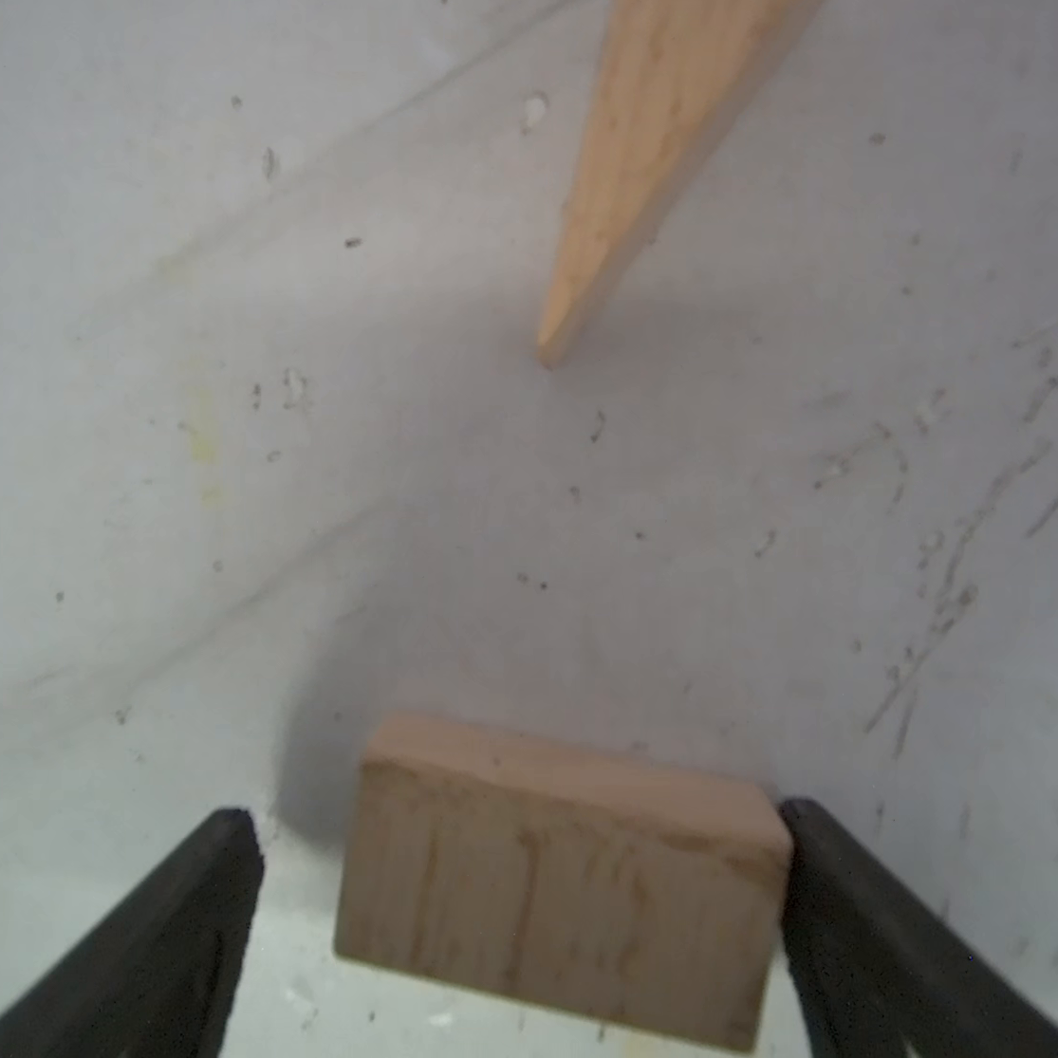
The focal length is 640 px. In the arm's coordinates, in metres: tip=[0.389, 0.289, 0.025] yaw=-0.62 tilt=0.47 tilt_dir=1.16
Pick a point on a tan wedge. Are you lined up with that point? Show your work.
Tan wedge: at (671, 99)
Spot straight below the gripper: (513, 844)
Error right in the picture ≈ 0.022 m
Error up in the picture ≈ 0.100 m
Picture right, in the arm's axes = (cos(yaw), sin(yaw)) = (cos(-0.62), sin(-0.62)) = (0.814, -0.581)
Picture up, in the arm's axes = (-sin(yaw), cos(yaw)) = (0.581, 0.814)
Move = error right * picture right + error up * picture up = 0.022 * (0.814, -0.581) + 0.100 * (0.581, 0.814) = (0.076, 0.069) m
Target = tip + move = (0.389, 0.289) + (0.076, 0.069) = (0.465, 0.358) m
Distance to move = sqrt(0.076^2 + 0.069^2) = 0.103 m
Lined up (within 0.02 m)? 0.103 >= 0.02, so no
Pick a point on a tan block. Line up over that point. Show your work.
Tan block: at (555, 894)
Spot straight below the gripper: (513, 844)
Error right in the picture ≈ 0.007 m
Error up in the picture ≈ -0.004 m
Picture right, in the arm's axes = (cos(yaw), sin(yaw)) = (cos(-0.62), sin(-0.62)) = (0.814, -0.581)
Picture up, in the arm's axes = (-sin(yaw), cos(yaw)) = (0.581, 0.814)
Move = error right * picture right + error up * picture up = 0.007 * (0.814, -0.581) + (-0.004) * (0.581, 0.814) = (0.003, -0.007) m
Target = tip + move = (0.389, 0.289) + (0.003, -0.007) = (0.392, 0.282) m
Distance to move = sqrt(0.003^2 + (-0.007)^2) = 0.008 m
Already lined up (within 0.02 m)? 0.008 < 0.02, so yes
